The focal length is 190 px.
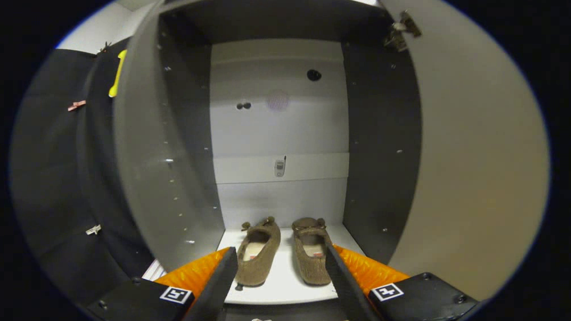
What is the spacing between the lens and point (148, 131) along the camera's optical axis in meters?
0.190

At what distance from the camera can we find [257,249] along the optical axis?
36.5 cm

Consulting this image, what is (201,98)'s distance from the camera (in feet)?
1.206

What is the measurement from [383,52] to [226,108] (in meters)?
0.375

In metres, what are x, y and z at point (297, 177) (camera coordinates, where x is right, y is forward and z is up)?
(0.031, 0.477, -0.049)

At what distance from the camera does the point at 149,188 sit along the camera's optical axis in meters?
0.185

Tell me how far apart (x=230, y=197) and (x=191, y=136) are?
0.747 feet

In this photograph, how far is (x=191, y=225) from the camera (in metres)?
0.284

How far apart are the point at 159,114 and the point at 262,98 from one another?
27.2cm

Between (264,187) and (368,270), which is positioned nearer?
(368,270)

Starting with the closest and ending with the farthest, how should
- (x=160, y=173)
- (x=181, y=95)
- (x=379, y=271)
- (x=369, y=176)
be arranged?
1. (x=379, y=271)
2. (x=160, y=173)
3. (x=181, y=95)
4. (x=369, y=176)

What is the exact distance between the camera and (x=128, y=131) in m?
0.150

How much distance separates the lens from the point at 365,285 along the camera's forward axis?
7.4cm

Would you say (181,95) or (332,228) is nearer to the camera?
(181,95)

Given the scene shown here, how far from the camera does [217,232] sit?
1.348ft

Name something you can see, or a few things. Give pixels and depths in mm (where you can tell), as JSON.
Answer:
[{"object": "cabinet floor", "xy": [283, 280], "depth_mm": 281}, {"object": "black cloth wall", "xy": [54, 178]}, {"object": "cabinet door", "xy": [470, 161]}]

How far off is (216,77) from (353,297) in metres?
0.522

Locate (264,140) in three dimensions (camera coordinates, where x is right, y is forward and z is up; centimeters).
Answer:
(-5.1, 45.5, 5.6)
